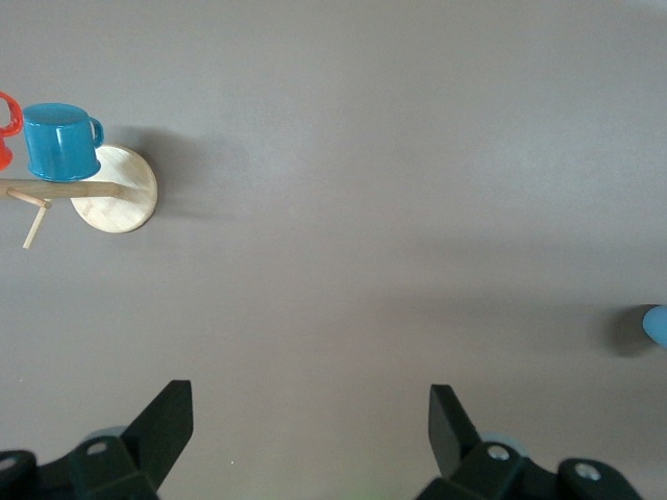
Operator: Estimate how far the spot at column 263, row 77 lies from the spot at column 300, row 404 in the physical scene. Answer in cm. Roughly is fine. Just the number.
Robot: 51
Operator: At what distance from the camera does the spot at column 508, row 118 appear, in cm? Roughly is fine. Just the number.
Robot: 58
Operator: Distance of the spot at column 403, row 379 from the lens, in cm? Roughly is fine. Just the number.
Robot: 65
Operator: Looking at this photo, what's the depth of the spot at column 634, row 429, in cm? Roughly is fine. Just the number.
Robot: 66
Operator: From where this photo was taken, how far away is the spot at column 300, row 404, in cm? Roughly is fine. Just the number.
Robot: 66
Operator: Estimate how far from the lens the spot at column 33, row 80 is. Answer in cm. Roughly is fine. Just the number.
Robot: 59
Operator: Guess how far the spot at column 263, row 77 is from the lens. Answer in cm. Roughly is fine. Just the number.
Robot: 58
